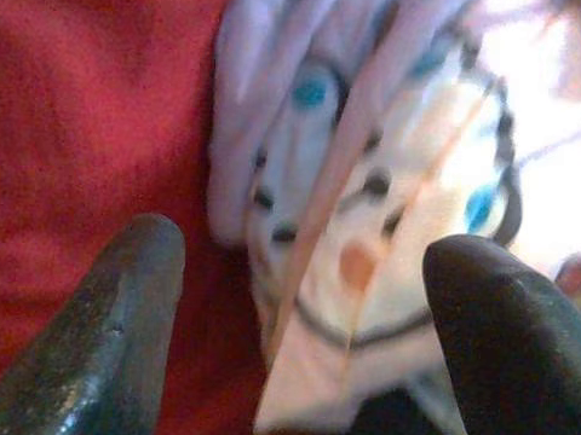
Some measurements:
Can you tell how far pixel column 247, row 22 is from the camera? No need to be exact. 331 millimetres.
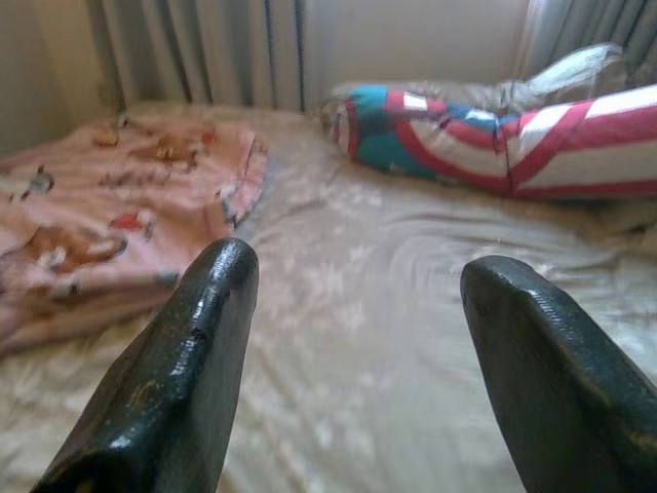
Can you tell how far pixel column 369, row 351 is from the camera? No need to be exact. 583 millimetres.
